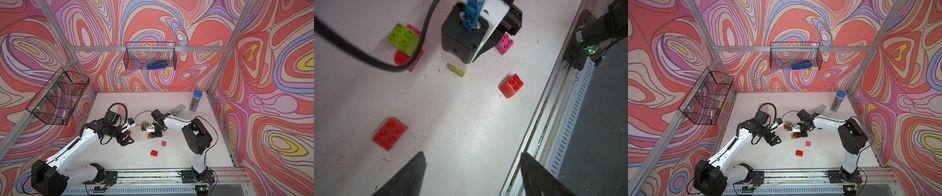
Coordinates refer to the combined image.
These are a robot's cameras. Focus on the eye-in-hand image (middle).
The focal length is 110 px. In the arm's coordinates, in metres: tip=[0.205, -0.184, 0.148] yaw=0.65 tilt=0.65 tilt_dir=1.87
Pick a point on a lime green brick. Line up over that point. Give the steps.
Lime green brick: pixel (402, 38)
Going straight down, the gripper lands at: (454, 132)
Gap right in the picture ≈ -0.086 m
Gap up in the picture ≈ 0.142 m
Picture right, in the arm's axes = (cos(yaw), sin(yaw)) = (cos(0.65), sin(0.65)) = (0.796, 0.605)
Picture up, in the arm's axes = (-sin(yaw), cos(yaw)) = (-0.605, 0.796)
Move = gap right × picture right + gap up × picture up = -0.086 × (0.796, 0.605) + 0.142 × (-0.605, 0.796) = (-0.154, 0.061) m
Target = tip + move = (0.205, -0.184) + (-0.154, 0.061) = (0.051, -0.123) m
Length of the move = √((-0.154)² + 0.061²) = 0.166 m
Lined up already (within 0.02 m)? 0.166 ≥ 0.02, so no
